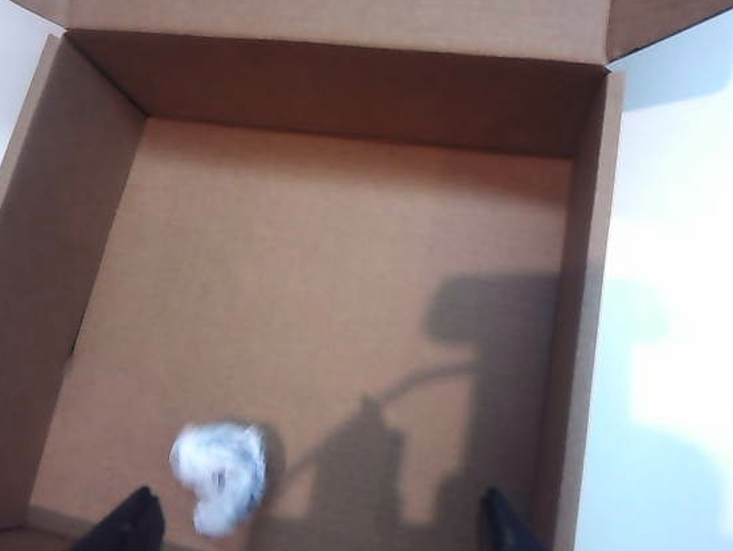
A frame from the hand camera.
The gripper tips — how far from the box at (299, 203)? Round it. Approx. 7 inches
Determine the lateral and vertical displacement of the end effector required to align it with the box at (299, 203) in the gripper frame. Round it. Left: 1 inch, then down: 1 inch
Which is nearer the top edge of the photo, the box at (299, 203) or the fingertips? The box at (299, 203)
